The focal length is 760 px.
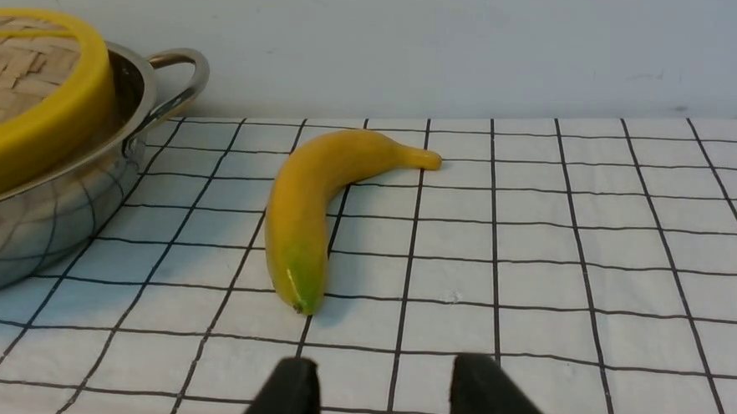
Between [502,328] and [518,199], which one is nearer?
[502,328]

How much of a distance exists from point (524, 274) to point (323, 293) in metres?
0.112

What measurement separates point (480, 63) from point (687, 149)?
0.158m

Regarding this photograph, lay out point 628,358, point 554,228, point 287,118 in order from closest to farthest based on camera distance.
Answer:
point 628,358 → point 554,228 → point 287,118

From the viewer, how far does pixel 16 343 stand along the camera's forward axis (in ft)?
1.271

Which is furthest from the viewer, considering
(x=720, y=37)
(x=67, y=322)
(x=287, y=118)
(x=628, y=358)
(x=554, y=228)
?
(x=287, y=118)

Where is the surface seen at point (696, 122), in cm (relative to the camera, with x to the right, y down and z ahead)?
(24.4, -6.3, 57.0)

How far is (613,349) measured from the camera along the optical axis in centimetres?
37.0

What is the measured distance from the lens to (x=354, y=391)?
0.353 meters

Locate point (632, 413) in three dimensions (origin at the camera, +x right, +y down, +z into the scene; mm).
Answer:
(116, 91, 336)

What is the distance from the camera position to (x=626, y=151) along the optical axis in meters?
0.536

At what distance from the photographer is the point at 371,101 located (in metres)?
0.596

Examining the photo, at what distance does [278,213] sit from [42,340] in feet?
0.458

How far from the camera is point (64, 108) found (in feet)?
1.345

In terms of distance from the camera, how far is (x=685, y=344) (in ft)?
1.219

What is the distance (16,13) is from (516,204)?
0.352m

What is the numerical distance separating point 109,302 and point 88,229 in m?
0.046

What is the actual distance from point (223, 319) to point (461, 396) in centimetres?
31.0

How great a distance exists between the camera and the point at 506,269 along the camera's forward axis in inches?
16.83

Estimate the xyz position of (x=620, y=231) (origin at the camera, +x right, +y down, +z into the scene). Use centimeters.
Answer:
(15.0, 1.5, 45.3)

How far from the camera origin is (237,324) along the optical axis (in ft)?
1.302

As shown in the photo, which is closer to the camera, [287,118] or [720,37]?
[720,37]

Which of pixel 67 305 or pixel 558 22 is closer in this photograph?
pixel 67 305
